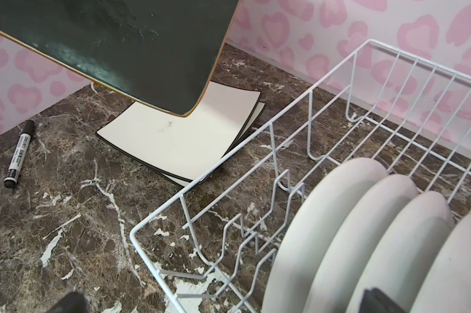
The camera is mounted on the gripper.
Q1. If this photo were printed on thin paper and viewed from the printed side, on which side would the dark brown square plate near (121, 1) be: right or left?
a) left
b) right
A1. a) left

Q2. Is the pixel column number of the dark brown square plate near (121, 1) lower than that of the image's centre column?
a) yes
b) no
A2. a) yes

